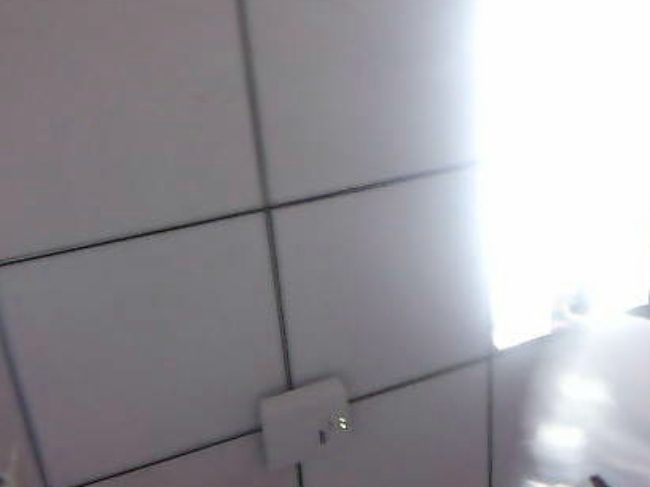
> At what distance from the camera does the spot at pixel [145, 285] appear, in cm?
~160.7 cm
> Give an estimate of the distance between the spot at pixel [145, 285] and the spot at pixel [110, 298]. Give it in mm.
~75 mm
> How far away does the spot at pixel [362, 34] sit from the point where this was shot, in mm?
~1566 mm
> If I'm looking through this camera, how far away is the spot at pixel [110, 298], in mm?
~1591 mm
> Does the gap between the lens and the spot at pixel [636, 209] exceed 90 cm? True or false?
true
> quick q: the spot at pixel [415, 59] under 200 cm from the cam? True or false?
true
